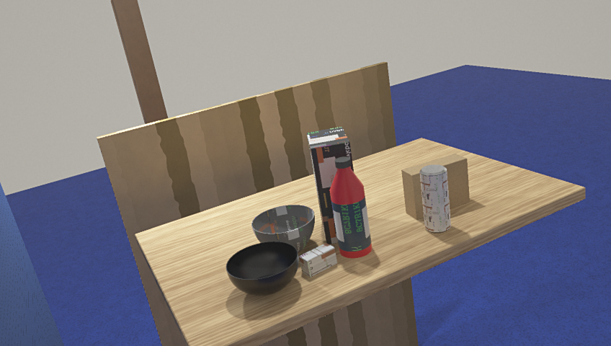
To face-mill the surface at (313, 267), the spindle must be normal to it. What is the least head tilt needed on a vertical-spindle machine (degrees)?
90 deg.
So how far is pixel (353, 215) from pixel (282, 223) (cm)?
21.5 cm.
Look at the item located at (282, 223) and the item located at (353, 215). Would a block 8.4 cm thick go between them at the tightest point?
No.
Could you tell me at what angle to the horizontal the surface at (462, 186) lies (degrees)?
90 deg.
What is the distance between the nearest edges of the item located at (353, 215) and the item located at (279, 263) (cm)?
9.8 cm.
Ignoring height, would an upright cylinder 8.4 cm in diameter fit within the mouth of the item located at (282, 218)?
Yes.
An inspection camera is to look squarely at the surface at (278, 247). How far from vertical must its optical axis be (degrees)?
83 deg.
